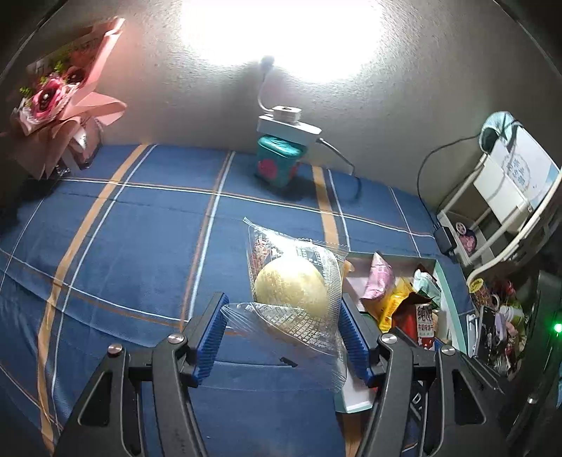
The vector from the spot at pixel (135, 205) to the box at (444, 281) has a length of 610 millimeters.
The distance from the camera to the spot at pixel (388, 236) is 417 millimeters.
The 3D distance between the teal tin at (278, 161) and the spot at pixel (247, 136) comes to 132 millimeters.
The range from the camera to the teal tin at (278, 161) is 372 millimeters.
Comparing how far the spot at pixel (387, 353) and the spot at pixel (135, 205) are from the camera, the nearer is the spot at pixel (387, 353).
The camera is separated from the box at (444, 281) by 349 millimeters.
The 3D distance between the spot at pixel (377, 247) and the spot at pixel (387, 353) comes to 351 millimeters.
